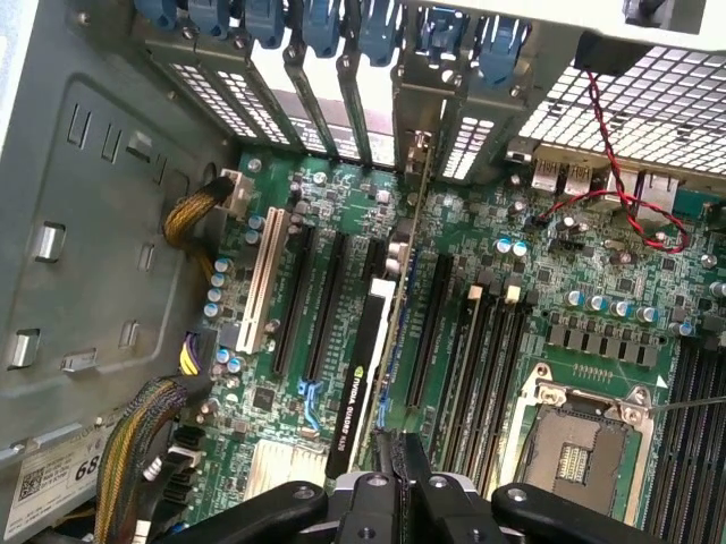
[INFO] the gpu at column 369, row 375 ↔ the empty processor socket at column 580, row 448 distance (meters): 0.146
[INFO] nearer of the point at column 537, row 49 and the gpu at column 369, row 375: point at column 537, row 49
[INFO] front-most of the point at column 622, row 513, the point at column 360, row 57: point at column 360, row 57
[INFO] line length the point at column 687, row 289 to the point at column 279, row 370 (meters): 0.239
